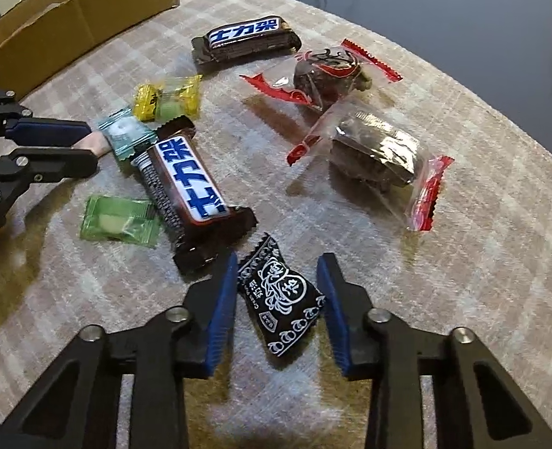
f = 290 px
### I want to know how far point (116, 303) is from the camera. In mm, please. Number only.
119

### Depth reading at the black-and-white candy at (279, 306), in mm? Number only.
109

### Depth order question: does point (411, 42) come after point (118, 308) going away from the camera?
Yes

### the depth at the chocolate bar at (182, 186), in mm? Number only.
122

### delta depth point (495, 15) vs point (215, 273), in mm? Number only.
221

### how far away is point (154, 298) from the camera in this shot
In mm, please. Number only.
122

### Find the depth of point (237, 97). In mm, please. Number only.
169

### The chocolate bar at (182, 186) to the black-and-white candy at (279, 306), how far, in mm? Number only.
65

